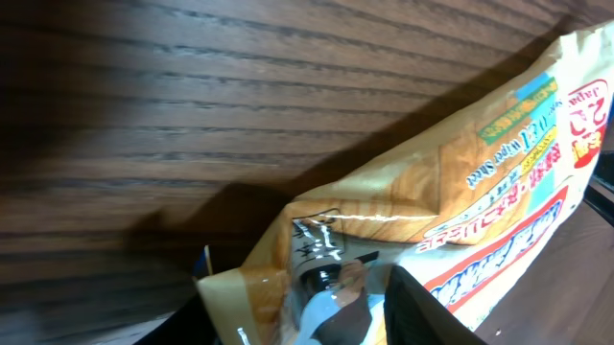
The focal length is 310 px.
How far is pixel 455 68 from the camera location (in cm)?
12.1

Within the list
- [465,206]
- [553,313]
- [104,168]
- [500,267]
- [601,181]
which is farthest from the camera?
[553,313]

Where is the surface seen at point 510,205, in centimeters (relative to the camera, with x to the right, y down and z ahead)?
(7.7, 1.2, 11.7)

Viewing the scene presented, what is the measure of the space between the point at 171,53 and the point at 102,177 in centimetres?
3.1

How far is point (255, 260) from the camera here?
8.1 cm

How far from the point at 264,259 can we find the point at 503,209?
0.09 m

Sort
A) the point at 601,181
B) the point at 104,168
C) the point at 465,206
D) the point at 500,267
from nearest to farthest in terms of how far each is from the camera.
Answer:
1. the point at 104,168
2. the point at 465,206
3. the point at 500,267
4. the point at 601,181

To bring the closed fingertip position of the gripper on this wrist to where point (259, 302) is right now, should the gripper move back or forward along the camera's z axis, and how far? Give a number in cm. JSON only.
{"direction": "back", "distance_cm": 2.1}

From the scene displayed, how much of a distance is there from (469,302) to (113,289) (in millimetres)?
131

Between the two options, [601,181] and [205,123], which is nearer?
[205,123]

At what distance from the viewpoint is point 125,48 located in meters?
0.06

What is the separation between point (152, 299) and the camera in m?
0.09

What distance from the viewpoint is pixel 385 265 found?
0.09 m

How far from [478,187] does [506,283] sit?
0.07 metres

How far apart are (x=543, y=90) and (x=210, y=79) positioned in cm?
12.7

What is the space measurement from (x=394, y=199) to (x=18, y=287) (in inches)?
3.76

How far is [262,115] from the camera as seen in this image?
83mm

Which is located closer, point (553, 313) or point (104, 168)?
point (104, 168)

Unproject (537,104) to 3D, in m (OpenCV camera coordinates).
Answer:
(0.089, -0.027, 0.120)

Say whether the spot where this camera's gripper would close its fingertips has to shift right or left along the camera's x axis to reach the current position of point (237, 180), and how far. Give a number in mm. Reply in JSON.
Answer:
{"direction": "left", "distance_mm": 18}

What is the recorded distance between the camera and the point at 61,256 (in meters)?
0.07

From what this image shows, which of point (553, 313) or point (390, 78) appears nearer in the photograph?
point (390, 78)

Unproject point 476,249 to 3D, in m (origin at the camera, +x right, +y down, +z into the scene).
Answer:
(0.063, 0.029, 0.116)

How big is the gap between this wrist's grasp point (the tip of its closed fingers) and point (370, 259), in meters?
0.02

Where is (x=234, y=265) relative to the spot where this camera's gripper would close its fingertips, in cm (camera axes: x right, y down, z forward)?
(-2.2, -0.5, 0.1)

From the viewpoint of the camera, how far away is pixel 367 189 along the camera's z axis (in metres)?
0.10

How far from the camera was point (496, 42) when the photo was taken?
0.13 metres
